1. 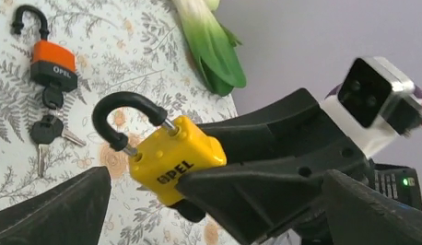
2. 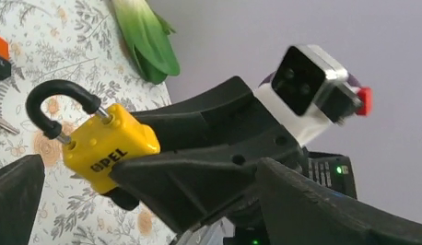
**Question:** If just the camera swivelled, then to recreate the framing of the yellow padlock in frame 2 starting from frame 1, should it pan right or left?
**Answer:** right

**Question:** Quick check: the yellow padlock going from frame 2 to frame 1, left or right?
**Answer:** right

